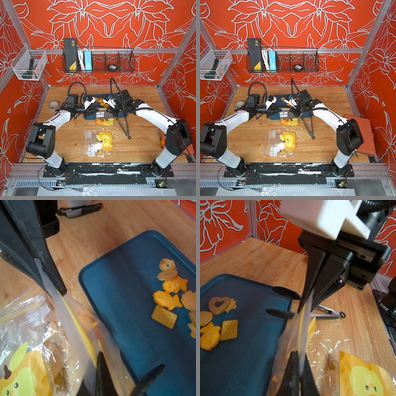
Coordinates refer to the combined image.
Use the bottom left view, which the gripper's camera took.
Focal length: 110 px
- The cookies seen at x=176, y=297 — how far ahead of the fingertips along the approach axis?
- Approximately 16.3 centimetres
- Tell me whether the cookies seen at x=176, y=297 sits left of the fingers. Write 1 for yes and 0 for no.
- 0
